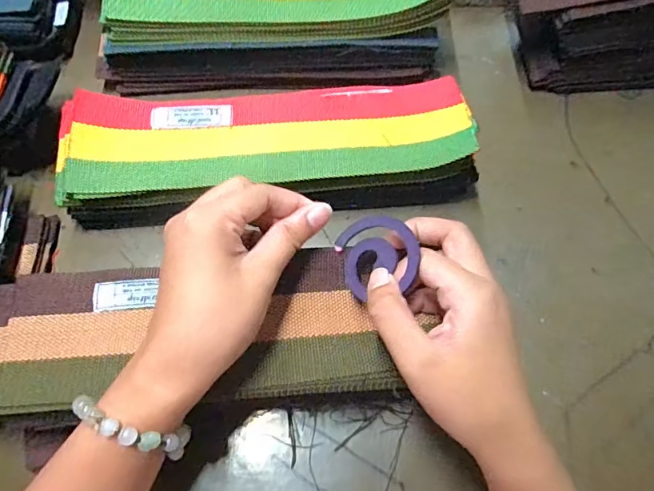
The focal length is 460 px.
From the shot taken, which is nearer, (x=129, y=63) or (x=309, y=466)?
(x=309, y=466)

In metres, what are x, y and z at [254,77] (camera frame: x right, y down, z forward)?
(-0.065, -0.152, 0.415)

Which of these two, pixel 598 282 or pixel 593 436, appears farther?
pixel 598 282

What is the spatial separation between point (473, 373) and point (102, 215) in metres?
0.29

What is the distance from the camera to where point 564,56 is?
0.40 meters

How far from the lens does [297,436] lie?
30.1 cm

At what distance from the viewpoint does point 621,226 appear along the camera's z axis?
1.218ft

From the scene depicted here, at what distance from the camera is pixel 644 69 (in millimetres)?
413

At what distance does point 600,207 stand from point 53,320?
1.341 feet

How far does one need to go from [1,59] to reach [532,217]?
435mm

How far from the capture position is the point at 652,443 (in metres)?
0.30

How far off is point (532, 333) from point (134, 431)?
27.0 cm

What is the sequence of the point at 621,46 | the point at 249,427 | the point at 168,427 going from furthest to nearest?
the point at 621,46 > the point at 249,427 > the point at 168,427

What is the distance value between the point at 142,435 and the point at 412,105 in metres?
0.29

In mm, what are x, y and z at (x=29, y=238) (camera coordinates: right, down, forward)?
(-226, -5, 350)

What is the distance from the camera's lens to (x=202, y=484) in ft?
0.95

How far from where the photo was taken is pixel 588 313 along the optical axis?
344 millimetres

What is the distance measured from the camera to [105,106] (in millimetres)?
342

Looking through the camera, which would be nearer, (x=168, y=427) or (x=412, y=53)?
(x=168, y=427)

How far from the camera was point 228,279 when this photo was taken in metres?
0.23

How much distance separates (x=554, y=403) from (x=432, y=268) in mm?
152

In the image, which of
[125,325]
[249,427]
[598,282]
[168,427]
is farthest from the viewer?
[598,282]

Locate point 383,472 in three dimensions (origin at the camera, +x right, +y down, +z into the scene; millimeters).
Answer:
(36, 146, 296)
